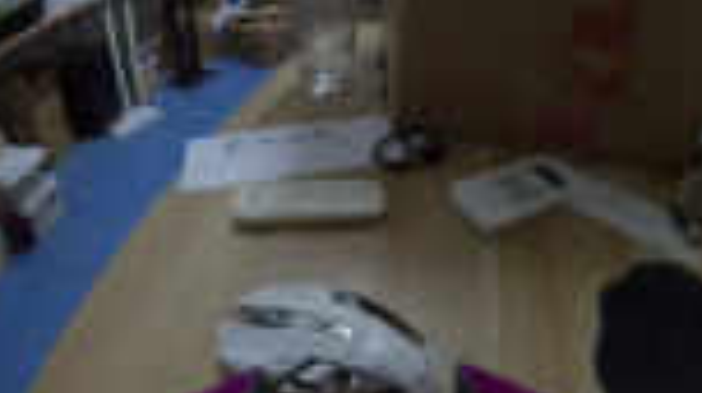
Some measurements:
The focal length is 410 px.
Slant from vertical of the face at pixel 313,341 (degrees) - 78°
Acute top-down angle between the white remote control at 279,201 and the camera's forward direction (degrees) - 86°
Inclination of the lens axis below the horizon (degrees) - 39°
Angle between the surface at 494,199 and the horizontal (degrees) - 2°
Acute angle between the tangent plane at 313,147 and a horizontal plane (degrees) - 1°
